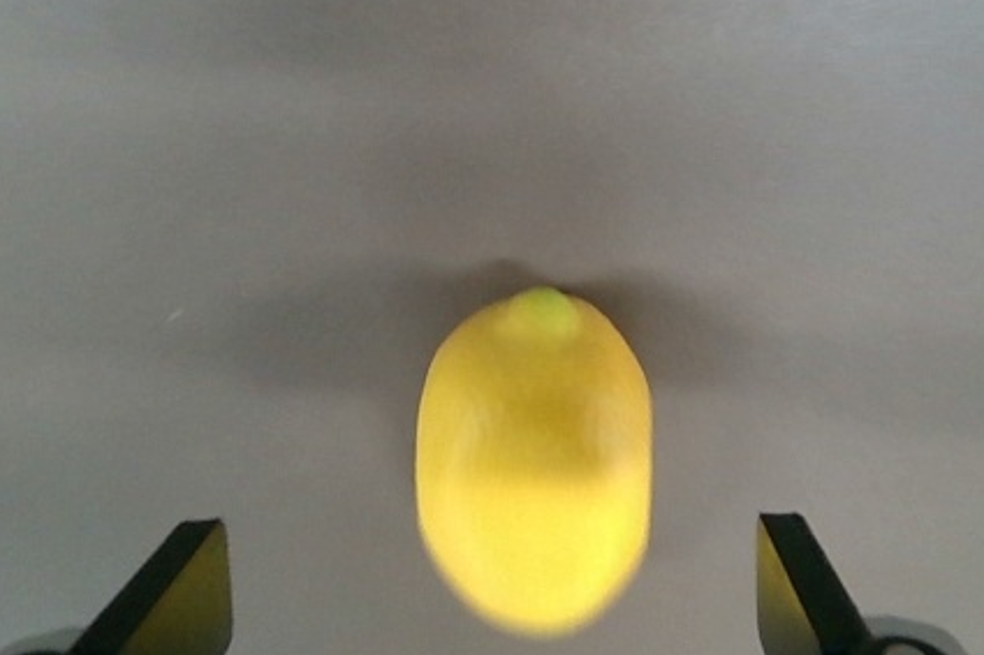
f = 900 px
Need to know how long the lemon seen at column 535, row 457 is before moving on. Report lengths in m.
=> Approximately 0.085 meters.
Is the lemon seen at column 535, row 457 small enough across to fit a 0.1 meters opening? Return a boolean.
=> true
Quick one: depth of the lemon seen at column 535, row 457? Report lengths in m.
=> It's roughly 0.201 meters from the lens.
